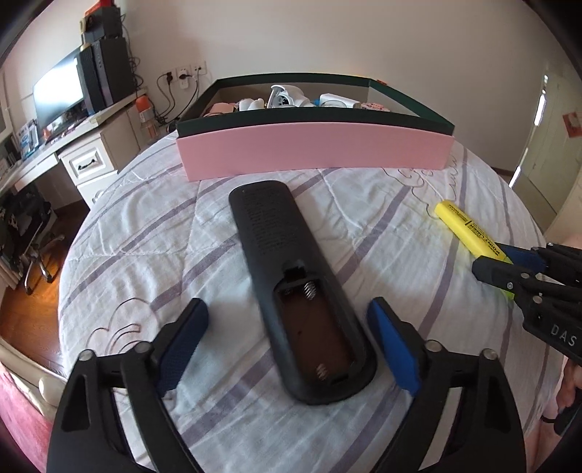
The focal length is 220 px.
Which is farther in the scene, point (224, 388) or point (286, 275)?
point (286, 275)

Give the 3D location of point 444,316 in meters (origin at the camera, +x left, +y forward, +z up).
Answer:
(-0.094, 0.102, -0.046)

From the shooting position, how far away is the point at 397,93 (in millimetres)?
256

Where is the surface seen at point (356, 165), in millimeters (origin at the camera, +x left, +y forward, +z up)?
(-68, 201, 71)

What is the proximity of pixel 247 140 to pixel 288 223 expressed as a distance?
0.088 metres

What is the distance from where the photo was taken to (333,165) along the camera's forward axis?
7.82 inches

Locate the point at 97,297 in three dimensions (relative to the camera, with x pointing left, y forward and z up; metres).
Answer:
(0.130, 0.110, -0.040)

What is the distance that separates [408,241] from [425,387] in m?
0.113

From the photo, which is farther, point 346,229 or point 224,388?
point 346,229

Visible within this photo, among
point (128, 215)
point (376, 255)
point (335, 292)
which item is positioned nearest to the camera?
point (335, 292)

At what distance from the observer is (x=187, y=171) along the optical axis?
7.29 inches

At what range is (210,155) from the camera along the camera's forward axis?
17.8 centimetres

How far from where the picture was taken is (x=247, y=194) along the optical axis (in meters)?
0.156

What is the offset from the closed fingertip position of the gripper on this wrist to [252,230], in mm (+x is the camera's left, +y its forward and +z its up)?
(20, 3, 40)

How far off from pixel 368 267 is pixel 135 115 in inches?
47.49

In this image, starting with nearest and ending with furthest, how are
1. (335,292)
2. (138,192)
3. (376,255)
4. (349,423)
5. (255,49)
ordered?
1. (349,423)
2. (335,292)
3. (376,255)
4. (138,192)
5. (255,49)

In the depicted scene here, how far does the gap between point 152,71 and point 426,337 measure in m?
1.483

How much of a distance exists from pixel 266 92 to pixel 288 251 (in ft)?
1.100

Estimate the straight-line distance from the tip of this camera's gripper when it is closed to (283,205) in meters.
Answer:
0.061

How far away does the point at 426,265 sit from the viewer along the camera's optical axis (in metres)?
0.127

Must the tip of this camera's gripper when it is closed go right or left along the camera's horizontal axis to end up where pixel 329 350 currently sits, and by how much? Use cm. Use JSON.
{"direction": "right", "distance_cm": 1.9}

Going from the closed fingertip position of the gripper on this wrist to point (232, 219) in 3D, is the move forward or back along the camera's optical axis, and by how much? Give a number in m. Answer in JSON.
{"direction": "forward", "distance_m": 0.024}

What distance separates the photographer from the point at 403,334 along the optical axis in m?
0.075

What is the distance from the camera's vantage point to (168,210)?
16.3 centimetres

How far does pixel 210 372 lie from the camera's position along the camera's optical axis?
88 mm

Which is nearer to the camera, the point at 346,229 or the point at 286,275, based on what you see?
the point at 286,275

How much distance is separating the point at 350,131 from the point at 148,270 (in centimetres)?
19.1
